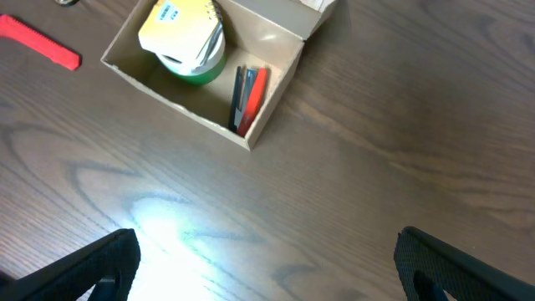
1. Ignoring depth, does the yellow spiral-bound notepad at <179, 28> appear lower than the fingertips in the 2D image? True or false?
false
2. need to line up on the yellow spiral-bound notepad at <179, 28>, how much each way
left 10.0 centimeters, up 6.9 centimeters
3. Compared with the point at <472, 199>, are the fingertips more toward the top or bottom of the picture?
bottom
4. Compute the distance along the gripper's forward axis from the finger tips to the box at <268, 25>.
28.0 centimeters
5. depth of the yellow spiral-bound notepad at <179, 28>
30.9 centimeters
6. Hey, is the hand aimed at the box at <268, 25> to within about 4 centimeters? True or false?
false
